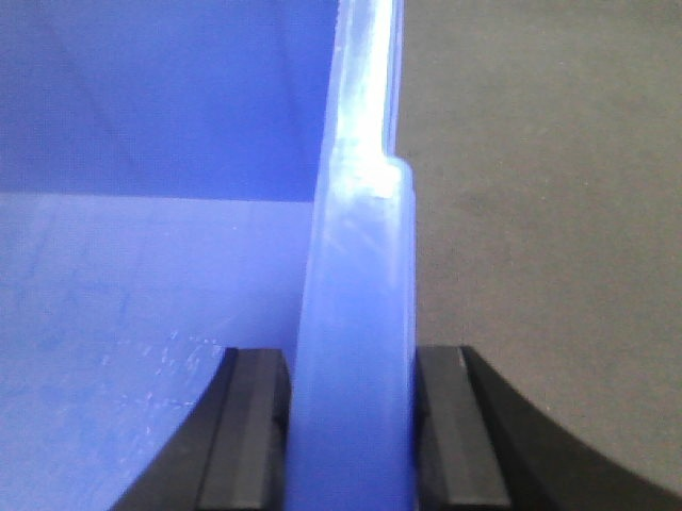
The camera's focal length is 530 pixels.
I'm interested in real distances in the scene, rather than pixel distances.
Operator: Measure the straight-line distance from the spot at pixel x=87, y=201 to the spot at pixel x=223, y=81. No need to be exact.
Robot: ~6 inches
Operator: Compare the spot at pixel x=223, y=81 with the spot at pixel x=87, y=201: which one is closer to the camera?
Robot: The spot at pixel x=223, y=81
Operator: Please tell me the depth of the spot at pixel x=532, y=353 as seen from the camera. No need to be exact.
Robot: ~18 inches
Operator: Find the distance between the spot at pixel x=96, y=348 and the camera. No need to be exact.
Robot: ~11 inches
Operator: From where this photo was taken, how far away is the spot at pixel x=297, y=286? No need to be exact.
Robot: ~12 inches
